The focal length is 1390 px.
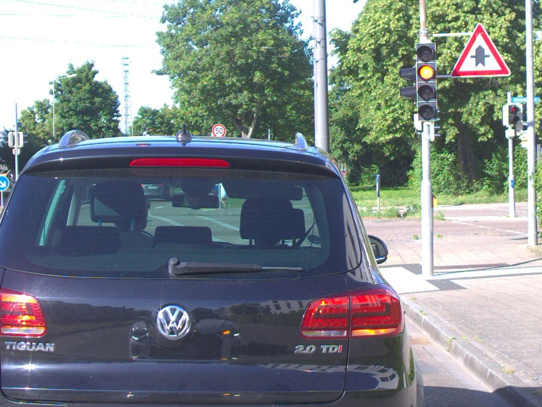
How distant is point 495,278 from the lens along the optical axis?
1884 cm

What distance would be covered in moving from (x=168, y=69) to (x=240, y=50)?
199 inches

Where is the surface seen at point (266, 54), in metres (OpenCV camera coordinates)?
(-0.21, -7.05, 66.25)

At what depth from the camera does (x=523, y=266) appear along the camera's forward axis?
2094 cm

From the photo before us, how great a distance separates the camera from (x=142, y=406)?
15.0 ft

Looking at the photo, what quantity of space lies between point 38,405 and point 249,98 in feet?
206

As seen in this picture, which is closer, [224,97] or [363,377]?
[363,377]

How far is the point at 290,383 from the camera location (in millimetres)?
4696

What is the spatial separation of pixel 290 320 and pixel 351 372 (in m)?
0.28

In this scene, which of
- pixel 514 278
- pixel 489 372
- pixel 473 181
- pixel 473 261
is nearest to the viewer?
pixel 489 372

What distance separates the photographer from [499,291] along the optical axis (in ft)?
55.3

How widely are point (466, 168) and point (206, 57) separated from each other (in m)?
16.3

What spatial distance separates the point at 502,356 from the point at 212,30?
191ft

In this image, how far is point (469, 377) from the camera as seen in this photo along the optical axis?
10.9 meters

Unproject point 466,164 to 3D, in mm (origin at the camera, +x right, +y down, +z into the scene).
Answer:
(7911, -1578, 56317)

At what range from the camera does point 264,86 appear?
68682 mm

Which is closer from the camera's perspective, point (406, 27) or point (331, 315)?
point (331, 315)

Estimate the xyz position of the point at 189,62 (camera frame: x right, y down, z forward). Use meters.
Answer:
(-3.89, -6.69, 66.50)

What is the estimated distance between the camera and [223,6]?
6651 cm

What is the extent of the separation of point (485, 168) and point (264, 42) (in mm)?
17744

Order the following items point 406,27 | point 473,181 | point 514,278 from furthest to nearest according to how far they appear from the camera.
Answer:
point 473,181
point 406,27
point 514,278

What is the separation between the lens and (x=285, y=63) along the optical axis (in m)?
67.0

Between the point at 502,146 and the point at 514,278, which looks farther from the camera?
the point at 502,146
